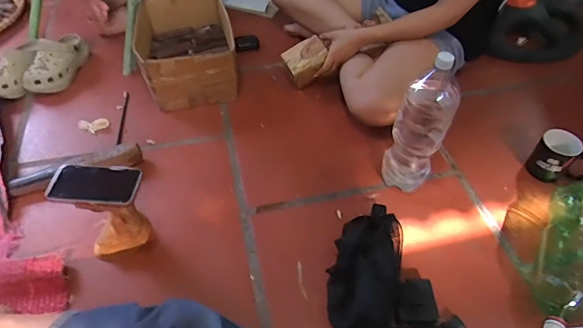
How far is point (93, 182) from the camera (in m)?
0.709
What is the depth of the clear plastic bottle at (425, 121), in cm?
82.7
